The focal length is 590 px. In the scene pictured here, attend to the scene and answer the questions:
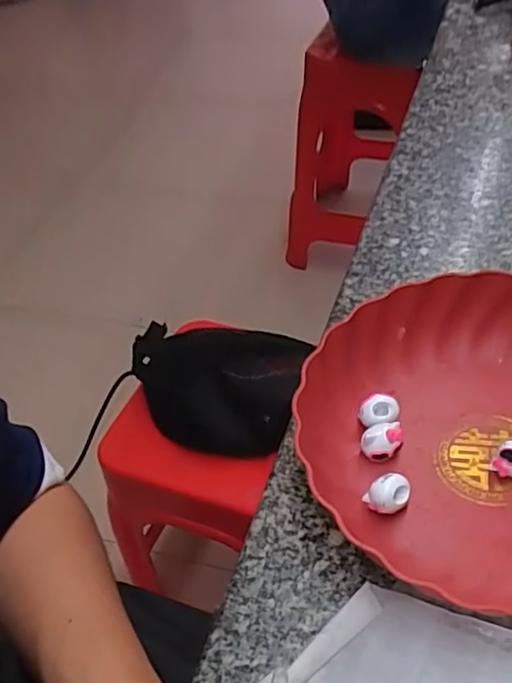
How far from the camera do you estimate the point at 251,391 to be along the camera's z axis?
28.22 inches

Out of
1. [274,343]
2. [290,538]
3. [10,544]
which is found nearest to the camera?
[10,544]

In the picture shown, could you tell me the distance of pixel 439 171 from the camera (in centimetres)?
62.7

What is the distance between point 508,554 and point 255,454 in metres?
0.421

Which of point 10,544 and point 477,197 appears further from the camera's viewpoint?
point 477,197

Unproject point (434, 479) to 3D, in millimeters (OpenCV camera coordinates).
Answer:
(113, 88, 353)

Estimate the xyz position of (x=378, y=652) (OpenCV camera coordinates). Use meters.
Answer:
(0.065, 0.162, 0.274)

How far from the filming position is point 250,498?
655 mm

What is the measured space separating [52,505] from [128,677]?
141 mm

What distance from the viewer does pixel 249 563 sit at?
0.324m

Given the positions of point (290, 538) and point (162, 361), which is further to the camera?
point (162, 361)

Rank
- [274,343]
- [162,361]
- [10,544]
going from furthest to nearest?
[162,361] → [274,343] → [10,544]

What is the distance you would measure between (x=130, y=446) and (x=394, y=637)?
521 mm

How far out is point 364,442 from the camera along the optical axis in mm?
362

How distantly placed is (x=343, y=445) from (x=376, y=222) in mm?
260

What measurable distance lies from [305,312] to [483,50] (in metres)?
1.203

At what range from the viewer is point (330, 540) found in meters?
0.331

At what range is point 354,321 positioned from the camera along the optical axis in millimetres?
398

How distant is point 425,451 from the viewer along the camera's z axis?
367 millimetres

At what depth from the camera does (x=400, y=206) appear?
0.588 meters

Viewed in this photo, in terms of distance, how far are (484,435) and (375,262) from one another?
0.203m

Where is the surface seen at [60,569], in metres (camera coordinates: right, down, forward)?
(-0.102, 0.120, 0.293)

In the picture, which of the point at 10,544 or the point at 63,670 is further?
the point at 10,544
